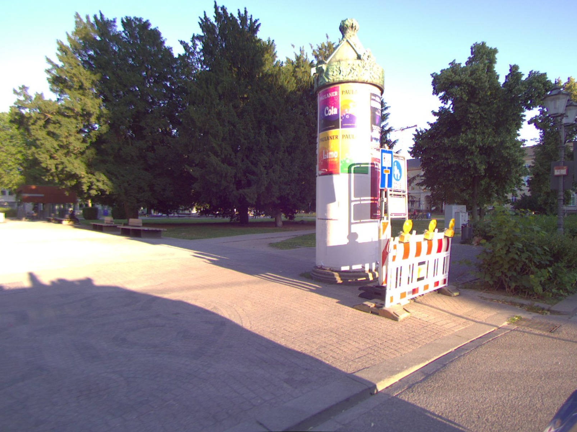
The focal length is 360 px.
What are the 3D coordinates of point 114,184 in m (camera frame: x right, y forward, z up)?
(-11.14, 23.31, 1.92)

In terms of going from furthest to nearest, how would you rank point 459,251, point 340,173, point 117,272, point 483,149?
point 483,149 → point 459,251 → point 117,272 → point 340,173

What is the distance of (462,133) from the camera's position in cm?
2339

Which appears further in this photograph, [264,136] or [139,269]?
[264,136]

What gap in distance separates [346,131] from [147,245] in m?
8.66

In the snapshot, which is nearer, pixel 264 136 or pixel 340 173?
pixel 340 173

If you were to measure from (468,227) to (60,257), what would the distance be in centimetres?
1510

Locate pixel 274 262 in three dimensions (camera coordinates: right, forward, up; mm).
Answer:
(-345, 9119, -1135)

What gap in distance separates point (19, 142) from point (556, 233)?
84.1 metres

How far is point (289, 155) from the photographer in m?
21.6

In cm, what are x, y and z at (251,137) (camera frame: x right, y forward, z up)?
(-219, 2122, 450)

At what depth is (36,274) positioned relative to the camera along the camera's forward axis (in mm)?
7279

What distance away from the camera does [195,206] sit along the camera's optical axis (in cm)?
3740

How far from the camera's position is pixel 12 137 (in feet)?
233

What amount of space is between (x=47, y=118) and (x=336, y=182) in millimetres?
27676

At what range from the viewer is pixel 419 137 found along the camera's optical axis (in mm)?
26932

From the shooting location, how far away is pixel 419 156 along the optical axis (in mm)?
26831

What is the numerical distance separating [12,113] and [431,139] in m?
30.6

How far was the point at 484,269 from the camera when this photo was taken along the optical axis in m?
7.10

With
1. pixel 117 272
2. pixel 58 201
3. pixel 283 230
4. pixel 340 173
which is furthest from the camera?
pixel 58 201

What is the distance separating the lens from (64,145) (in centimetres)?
2712

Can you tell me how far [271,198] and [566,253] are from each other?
15301 mm

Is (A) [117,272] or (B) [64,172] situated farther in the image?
(B) [64,172]
